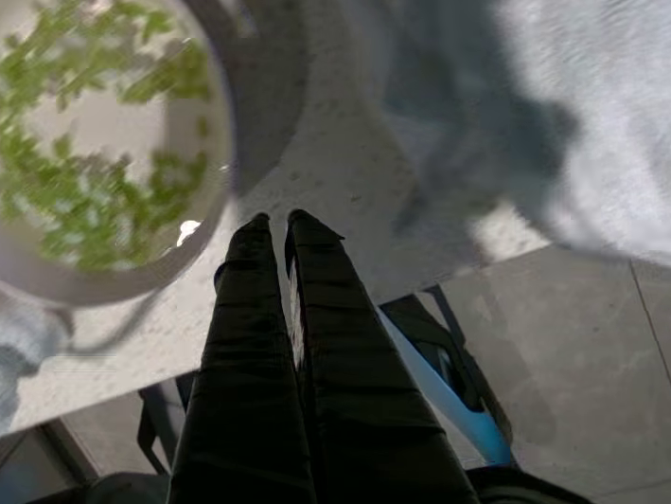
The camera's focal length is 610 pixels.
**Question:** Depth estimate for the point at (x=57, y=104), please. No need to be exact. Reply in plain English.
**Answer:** That's 21 centimeters.

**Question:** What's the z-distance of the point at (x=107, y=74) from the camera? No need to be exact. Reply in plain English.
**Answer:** 21 centimeters or so.

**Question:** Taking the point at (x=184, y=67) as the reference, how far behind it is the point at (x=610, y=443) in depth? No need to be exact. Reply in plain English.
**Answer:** Roughly 121 centimeters.

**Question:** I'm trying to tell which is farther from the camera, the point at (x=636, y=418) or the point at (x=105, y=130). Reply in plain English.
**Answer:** The point at (x=636, y=418), it's more distant.

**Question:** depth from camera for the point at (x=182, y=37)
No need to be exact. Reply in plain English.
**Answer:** 20 centimeters, roughly.

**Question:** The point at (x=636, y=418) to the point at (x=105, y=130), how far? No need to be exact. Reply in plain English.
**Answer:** Best guess: 142 centimeters.

